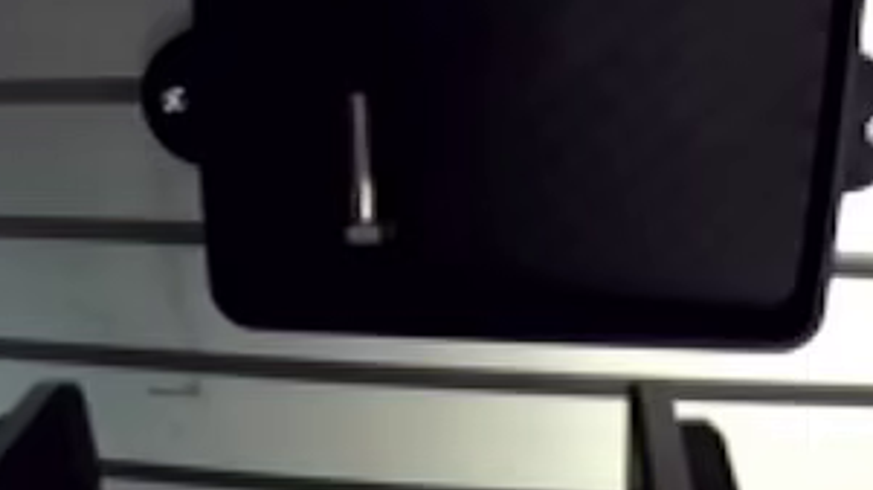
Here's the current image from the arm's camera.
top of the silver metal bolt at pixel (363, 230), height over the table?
2 cm.
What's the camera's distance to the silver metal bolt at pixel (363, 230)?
34 cm.
